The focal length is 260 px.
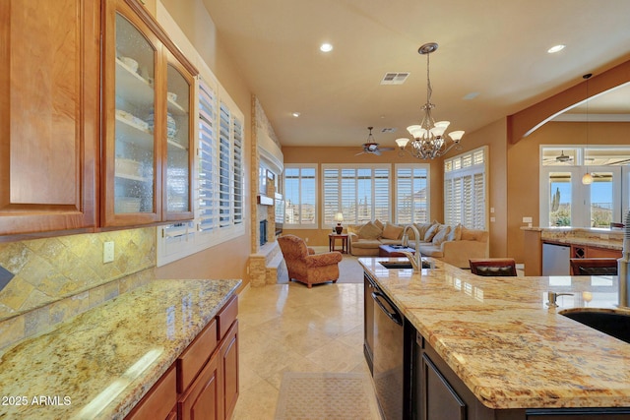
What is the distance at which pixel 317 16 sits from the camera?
9.00ft

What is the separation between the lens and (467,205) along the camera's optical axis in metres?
7.08

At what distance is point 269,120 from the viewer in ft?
19.5

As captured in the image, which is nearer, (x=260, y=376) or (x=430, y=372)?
(x=430, y=372)

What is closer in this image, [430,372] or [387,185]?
[430,372]

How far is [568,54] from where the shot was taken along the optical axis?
3453 mm

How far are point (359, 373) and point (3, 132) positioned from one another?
244cm

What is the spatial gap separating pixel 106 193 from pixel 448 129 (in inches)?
292

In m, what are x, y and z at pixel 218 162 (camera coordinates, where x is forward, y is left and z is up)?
(2.96, 1.09, 0.53)

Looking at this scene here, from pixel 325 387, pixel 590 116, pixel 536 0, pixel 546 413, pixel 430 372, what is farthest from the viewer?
pixel 590 116

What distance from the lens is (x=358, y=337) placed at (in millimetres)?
2736

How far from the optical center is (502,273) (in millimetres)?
2168

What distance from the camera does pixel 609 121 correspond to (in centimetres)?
591

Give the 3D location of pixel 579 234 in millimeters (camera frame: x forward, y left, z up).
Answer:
(3900, -3933, -366)

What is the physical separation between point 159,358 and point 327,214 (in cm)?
758

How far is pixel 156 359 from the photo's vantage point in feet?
2.77

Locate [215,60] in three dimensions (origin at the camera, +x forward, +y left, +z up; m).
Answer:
(2.96, 1.13, 1.69)

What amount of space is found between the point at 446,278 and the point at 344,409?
1.13 metres

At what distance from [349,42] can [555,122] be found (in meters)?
5.72

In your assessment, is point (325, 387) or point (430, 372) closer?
point (430, 372)

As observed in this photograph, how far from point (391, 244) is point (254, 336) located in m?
5.06

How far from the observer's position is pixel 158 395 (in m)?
0.83

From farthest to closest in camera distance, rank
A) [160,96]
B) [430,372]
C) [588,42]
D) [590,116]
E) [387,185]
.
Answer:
1. [387,185]
2. [590,116]
3. [588,42]
4. [160,96]
5. [430,372]
